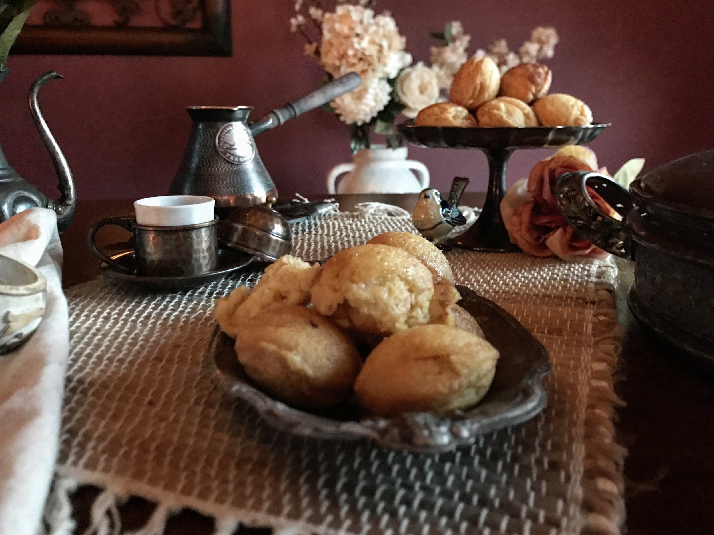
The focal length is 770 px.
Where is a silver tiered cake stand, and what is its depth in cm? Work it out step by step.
Location: (497, 165)
Endpoints: (448, 243), (608, 123)
Apparent span = √((608 − 448)² + (243 − 123)²) = 200 px
True span ≈ 17.7 cm
Depth = focal length × true span ÷ apparent span = 770 × 17.7 ÷ 200 = 68.1 cm
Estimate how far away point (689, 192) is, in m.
0.405
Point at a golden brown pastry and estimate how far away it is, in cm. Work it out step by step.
Location: (427, 371)
Endpoints: (354, 386), (497, 358)
Apparent span = √((497 − 354)² + (386 − 358)²) = 146 px
True span ≈ 6.6 cm
Depth = focal length × true span ÷ apparent span = 770 × 6.6 ÷ 146 = 34.8 cm
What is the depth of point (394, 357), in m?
0.352
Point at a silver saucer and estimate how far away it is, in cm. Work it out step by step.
Location: (178, 282)
Endpoints: (100, 274), (252, 261)
Apparent span = √((252 − 100)² + (274 − 261)²) = 153 px
True span ≈ 11.0 cm
Depth = focal length × true span ÷ apparent span = 770 × 11.0 ÷ 153 = 55.4 cm
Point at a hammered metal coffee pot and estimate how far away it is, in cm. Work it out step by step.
Location: (236, 148)
Endpoints: (172, 194), (355, 73)
Apparent span = √((355 − 172)² + (194 − 73)²) = 219 px
True span ≈ 21.4 cm
Depth = focal length × true span ÷ apparent span = 770 × 21.4 ÷ 219 = 75.2 cm
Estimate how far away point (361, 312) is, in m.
0.379
